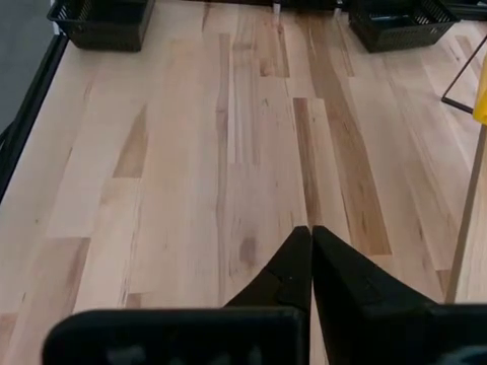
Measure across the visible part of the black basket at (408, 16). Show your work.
Actual size ~ 16.1 cm
Opposite edges: (351, 26), (450, 26)
Size in pixels = 450 - 351 = 99 px
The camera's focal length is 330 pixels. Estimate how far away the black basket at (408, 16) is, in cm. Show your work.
Depth = focal length * actual size / size in pixels = 330 * 16.1 / 99 = 53.7 cm
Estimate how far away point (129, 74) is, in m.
0.454
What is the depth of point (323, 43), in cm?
53.6
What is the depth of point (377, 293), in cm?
6.4
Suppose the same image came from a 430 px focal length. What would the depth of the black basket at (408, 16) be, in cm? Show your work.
Depth = focal length * actual size / size in pixels = 430 * 16.1 / 99 = 69.9 cm
